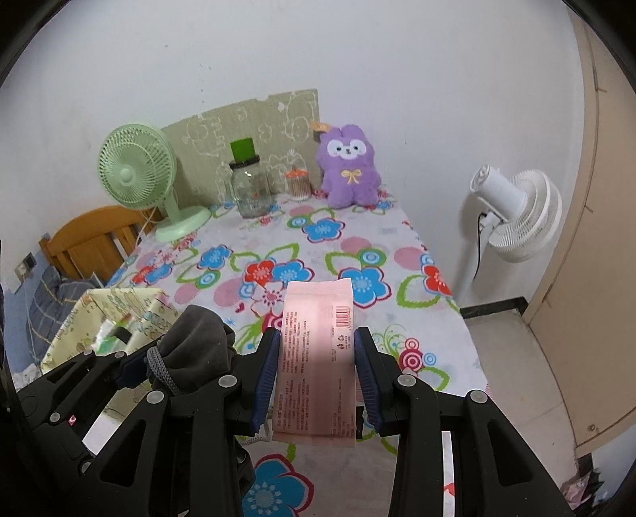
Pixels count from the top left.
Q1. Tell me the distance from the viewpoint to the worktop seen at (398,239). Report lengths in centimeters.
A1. About 42.2 centimeters from the camera.

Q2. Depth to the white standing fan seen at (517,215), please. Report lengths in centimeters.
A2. Approximately 47.1 centimeters.

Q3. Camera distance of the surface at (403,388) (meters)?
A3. Looks like 0.072 meters.

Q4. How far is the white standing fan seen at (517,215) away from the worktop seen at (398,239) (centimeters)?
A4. Best guess: 39.7 centimeters.

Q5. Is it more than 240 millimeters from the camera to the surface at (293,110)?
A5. yes

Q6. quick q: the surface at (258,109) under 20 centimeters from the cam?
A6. no

